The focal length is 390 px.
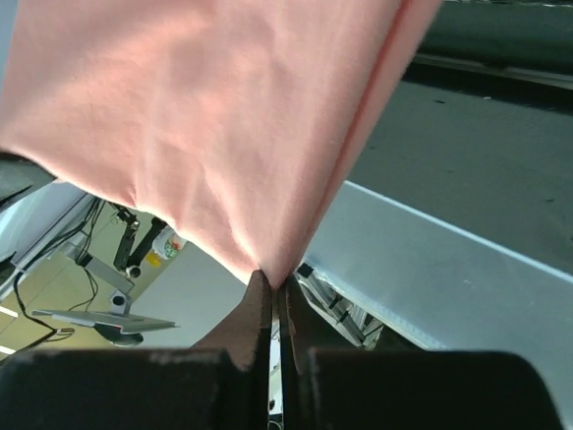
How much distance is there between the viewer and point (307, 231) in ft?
0.415

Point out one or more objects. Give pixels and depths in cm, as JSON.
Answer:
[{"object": "cloth", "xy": [209, 124], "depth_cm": 16.9}]

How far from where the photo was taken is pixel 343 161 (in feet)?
0.397

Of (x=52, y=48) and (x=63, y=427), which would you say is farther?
(x=52, y=48)

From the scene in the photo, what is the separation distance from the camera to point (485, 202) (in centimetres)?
23.0

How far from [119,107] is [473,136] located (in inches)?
7.17

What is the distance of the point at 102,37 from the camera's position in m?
0.182

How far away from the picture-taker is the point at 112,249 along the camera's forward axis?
143.2 centimetres

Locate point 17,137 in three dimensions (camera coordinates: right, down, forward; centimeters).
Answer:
(-14.8, -4.3, 20.8)

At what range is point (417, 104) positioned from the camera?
0.686ft

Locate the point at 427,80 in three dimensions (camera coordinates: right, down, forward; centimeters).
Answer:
(7.0, -6.7, 19.3)

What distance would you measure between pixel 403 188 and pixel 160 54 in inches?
7.30

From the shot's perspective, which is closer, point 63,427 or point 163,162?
point 63,427

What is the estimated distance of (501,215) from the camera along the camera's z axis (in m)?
0.229

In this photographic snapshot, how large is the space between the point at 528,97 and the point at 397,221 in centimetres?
17.7

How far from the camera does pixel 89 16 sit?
17.8 cm

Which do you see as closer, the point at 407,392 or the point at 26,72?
the point at 407,392

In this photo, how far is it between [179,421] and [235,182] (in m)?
0.127
